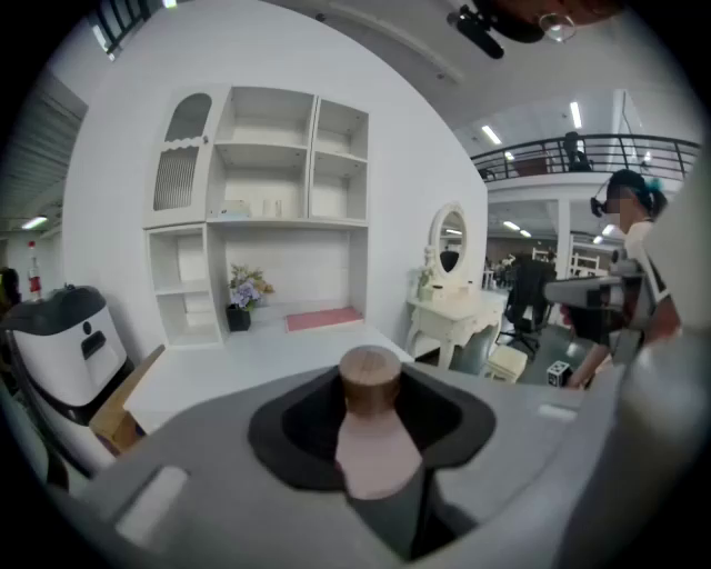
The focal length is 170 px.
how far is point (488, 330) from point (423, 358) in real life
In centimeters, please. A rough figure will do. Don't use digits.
eighty-seven centimetres

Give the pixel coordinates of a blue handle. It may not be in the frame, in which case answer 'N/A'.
N/A

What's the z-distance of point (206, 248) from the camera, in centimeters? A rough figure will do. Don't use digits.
fifty centimetres

